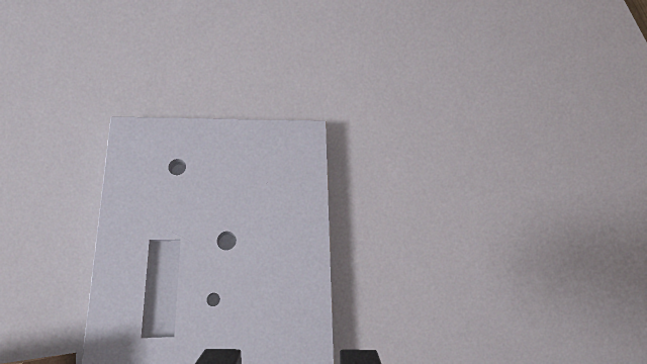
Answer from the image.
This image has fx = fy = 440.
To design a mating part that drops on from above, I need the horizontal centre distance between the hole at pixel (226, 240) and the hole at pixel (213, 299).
0.03 meters.
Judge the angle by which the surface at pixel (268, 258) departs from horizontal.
0 degrees.
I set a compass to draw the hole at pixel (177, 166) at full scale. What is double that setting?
0.01 meters.
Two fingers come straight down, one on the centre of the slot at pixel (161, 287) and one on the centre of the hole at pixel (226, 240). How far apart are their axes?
0.04 meters.
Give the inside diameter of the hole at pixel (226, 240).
0.01 meters.
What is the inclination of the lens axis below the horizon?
72 degrees.
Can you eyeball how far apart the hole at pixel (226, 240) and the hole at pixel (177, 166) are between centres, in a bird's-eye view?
0.05 meters.
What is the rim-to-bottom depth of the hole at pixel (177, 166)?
0.01 meters.
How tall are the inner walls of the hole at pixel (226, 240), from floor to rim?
0.01 meters.
